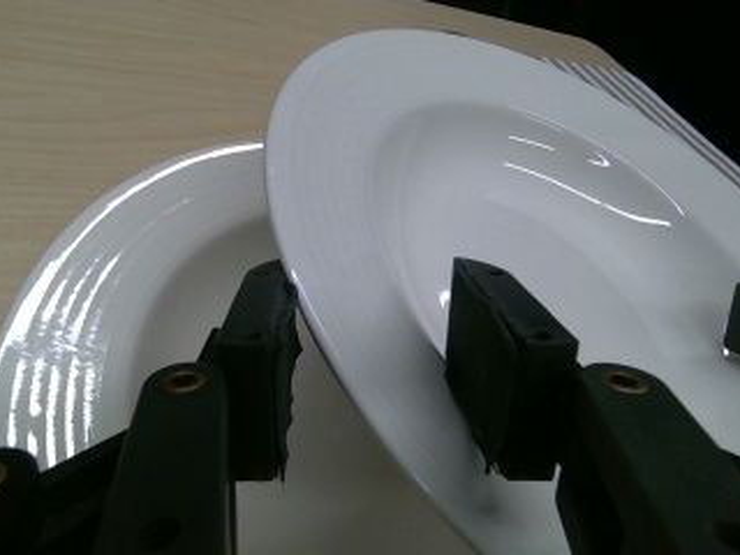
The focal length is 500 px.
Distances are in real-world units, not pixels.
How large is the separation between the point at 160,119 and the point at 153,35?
3.30 inches

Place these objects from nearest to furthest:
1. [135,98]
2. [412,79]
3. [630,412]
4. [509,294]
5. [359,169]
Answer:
[630,412] → [509,294] → [359,169] → [412,79] → [135,98]

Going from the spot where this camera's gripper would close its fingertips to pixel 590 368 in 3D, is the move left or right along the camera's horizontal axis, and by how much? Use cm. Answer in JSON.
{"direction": "right", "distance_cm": 2.9}

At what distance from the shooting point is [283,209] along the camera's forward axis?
0.320 ft

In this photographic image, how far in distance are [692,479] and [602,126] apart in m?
0.19

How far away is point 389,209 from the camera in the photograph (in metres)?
0.15

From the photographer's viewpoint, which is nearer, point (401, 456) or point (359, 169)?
point (401, 456)

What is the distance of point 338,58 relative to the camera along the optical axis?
0.495 feet

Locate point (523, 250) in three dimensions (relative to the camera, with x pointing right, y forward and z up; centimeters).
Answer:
(5.4, 18.3, 0.9)

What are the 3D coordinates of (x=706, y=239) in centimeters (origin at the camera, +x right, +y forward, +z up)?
(12.8, 20.0, 1.5)

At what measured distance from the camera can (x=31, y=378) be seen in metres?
0.11

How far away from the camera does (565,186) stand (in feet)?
0.67

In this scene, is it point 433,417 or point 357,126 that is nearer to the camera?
point 433,417

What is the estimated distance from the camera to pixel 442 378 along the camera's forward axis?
0.312 feet

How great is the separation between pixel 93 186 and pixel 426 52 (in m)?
0.15

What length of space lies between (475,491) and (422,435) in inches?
0.48

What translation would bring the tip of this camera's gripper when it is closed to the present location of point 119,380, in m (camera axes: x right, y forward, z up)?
(-0.065, 0.009, -0.020)

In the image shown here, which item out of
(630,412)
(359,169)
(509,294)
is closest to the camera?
(630,412)

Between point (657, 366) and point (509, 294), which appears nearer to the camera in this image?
point (509, 294)

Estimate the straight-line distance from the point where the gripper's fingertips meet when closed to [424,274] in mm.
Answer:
43

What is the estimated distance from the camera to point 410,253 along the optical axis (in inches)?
6.10

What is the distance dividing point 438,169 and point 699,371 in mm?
113

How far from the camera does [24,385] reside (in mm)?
109

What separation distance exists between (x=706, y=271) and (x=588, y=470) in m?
0.16

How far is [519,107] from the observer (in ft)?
0.64

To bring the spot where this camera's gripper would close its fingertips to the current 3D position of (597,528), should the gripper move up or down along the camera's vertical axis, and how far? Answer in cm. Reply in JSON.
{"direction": "down", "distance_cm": 2.5}

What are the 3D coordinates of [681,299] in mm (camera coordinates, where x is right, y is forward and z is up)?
(115, 194, -8)
